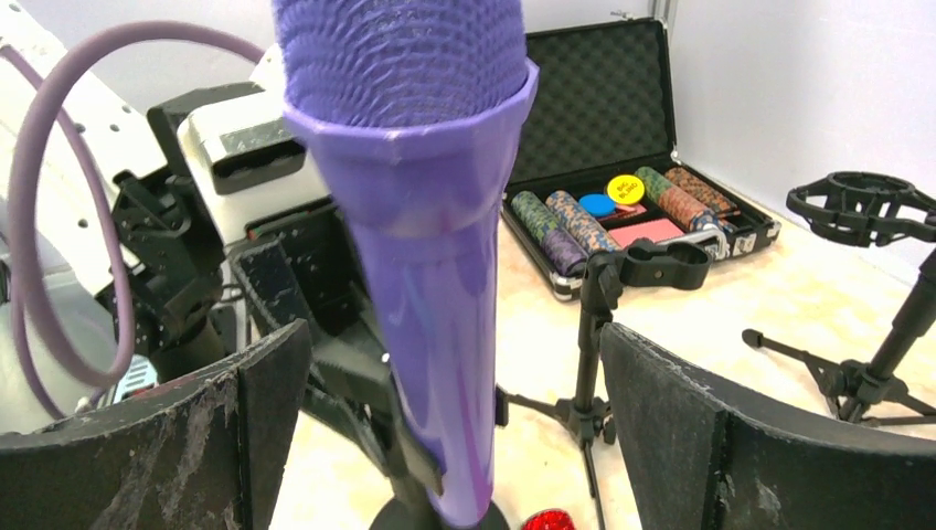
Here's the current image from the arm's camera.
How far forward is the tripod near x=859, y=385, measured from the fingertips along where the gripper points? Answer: 0.079 m.
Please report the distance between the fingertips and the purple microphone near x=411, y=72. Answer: 0.086 m.
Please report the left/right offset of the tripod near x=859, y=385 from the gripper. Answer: Right: 0.296 m.
